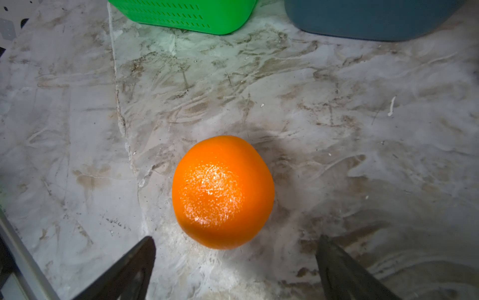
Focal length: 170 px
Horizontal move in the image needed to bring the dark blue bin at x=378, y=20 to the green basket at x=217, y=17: left.
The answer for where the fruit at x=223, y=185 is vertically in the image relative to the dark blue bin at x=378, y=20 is down.
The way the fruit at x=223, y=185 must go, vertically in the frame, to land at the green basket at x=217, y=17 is up.
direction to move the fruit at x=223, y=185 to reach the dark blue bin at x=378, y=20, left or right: right
